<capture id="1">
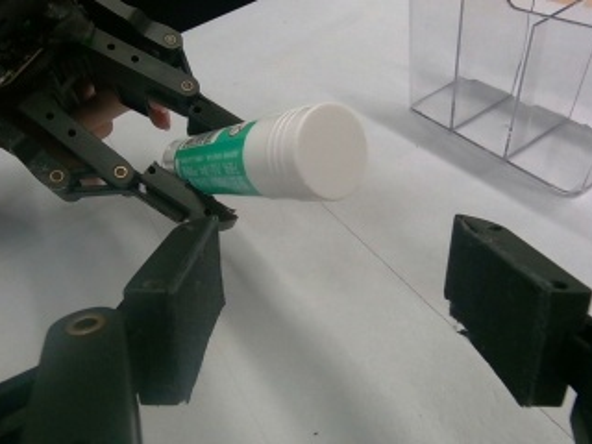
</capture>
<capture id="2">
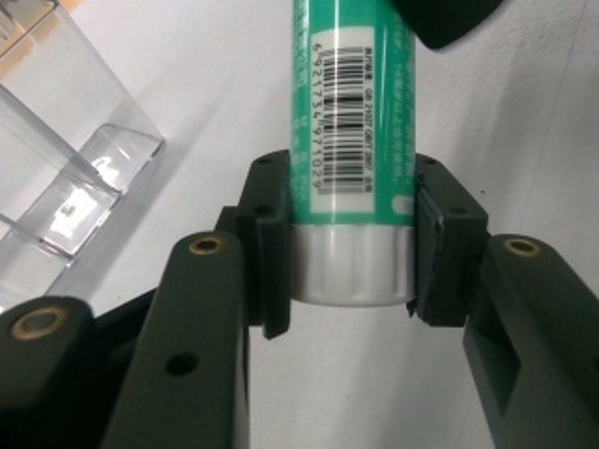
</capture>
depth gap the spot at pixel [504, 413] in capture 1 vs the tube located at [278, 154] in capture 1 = 3.2 cm
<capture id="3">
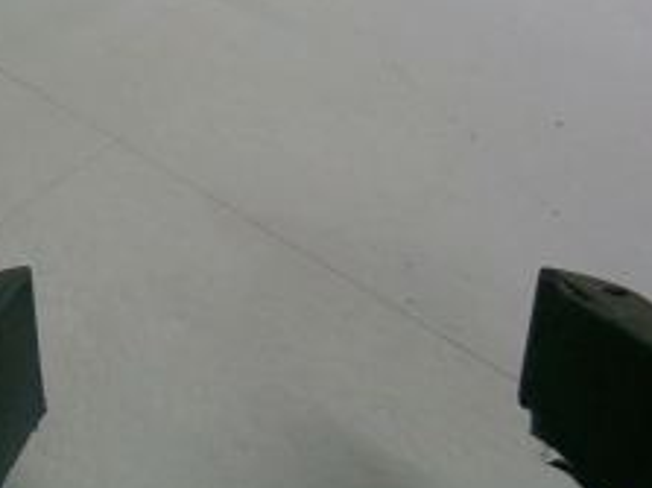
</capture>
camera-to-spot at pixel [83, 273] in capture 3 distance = 15.5 cm
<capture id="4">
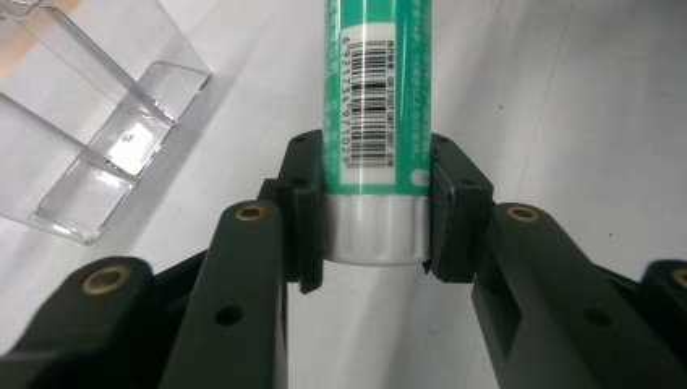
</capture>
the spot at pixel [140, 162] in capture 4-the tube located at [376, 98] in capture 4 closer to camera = the tube located at [376, 98] in capture 4
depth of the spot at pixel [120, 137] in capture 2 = 21.9 cm
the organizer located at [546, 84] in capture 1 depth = 18.9 cm
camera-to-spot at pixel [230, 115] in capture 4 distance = 20.9 cm
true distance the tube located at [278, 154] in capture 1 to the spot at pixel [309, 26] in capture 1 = 35.3 cm
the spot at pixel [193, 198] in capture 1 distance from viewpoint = 16.3 cm
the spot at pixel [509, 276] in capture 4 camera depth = 7.0 cm
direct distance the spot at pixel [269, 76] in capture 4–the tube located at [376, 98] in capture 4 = 14.5 cm
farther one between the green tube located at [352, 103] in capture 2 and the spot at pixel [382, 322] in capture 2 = the spot at pixel [382, 322] in capture 2
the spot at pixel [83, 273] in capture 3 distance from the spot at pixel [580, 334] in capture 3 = 11.5 cm
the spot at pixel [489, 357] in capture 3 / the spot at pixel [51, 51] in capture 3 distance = 17.3 cm
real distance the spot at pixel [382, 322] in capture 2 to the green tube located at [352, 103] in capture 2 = 9.4 cm
